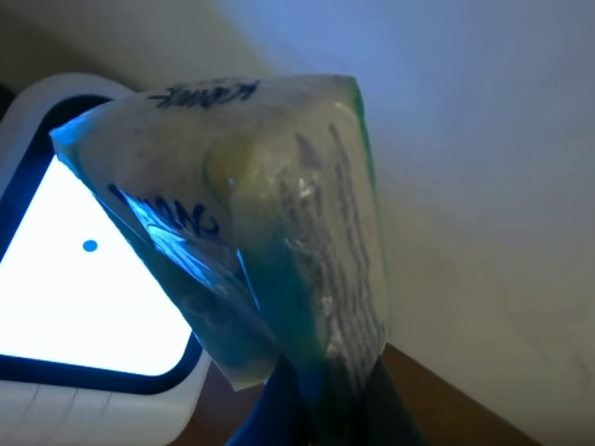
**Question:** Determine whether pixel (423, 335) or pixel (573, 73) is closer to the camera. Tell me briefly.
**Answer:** Should be pixel (573, 73).

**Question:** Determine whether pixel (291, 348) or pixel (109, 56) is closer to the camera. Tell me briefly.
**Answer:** Should be pixel (291, 348).

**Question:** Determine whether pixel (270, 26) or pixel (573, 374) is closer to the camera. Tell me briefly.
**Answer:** Should be pixel (270, 26).

